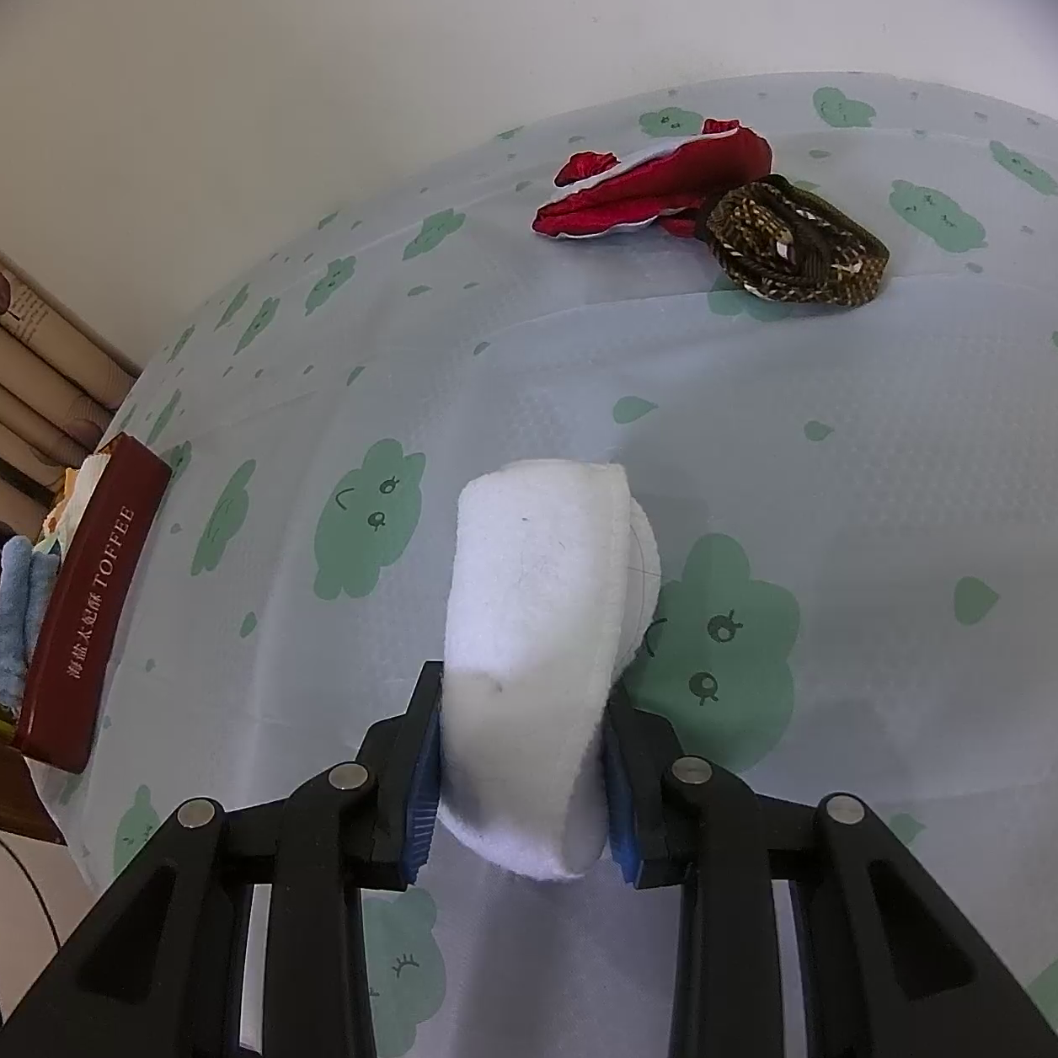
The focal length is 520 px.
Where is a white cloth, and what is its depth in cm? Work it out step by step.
Location: (555, 585)
Opposite edges: (445, 657), (617, 676)
Span in the image = sqrt((617 - 445)^2 + (676 - 657)^2) = 173 px
Physical span: about 3.5 cm
Depth = focal length * physical span / span in the image = 520 * 3.5 / 173 = 10.5 cm
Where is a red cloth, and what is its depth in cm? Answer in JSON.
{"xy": [662, 189], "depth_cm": 17.5}
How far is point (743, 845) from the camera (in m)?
0.059
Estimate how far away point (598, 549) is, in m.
0.103
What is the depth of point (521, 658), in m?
0.098
